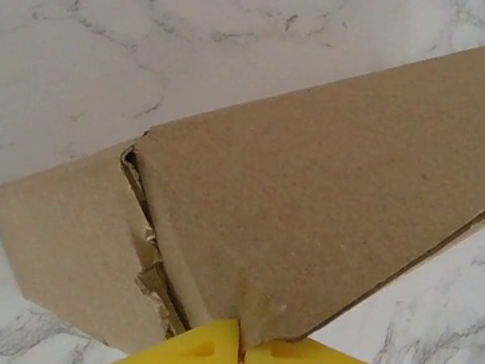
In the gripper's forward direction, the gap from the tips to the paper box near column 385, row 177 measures 3 cm.
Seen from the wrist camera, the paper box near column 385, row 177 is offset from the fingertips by 3 cm right.
